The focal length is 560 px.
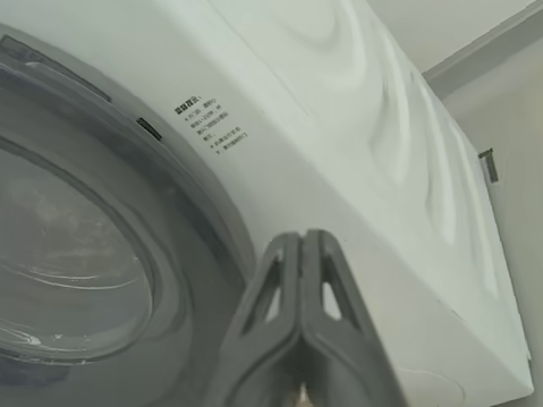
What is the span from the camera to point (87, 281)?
590mm

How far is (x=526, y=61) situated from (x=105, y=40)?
2.731 ft

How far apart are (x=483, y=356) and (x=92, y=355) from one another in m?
0.39

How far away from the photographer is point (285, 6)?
471mm

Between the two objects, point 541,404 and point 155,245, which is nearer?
point 155,245

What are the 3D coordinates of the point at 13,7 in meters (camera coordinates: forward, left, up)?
(0.348, 0.158, 0.120)

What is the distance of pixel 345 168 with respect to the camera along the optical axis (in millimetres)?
430

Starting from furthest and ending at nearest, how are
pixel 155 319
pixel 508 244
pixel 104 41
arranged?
1. pixel 508 244
2. pixel 155 319
3. pixel 104 41

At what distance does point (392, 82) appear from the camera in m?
0.62

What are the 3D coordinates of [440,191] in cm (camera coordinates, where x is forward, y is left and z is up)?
(59.1, -17.8, 1.4)

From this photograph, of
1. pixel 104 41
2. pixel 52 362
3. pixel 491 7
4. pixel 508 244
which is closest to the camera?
pixel 104 41

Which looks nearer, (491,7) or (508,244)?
(508,244)

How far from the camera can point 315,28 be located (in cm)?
50.5

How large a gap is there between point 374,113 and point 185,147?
0.698ft

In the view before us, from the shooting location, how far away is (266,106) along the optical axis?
379 millimetres

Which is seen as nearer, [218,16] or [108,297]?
[218,16]

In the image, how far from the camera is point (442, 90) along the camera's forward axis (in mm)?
1066

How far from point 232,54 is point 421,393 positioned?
38.4 cm

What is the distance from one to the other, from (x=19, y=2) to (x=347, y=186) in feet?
0.81

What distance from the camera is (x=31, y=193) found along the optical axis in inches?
19.96

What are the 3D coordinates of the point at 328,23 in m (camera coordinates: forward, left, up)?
(0.538, -0.054, 0.175)

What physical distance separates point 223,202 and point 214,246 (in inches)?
1.28

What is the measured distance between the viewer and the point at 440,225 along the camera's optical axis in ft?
1.78
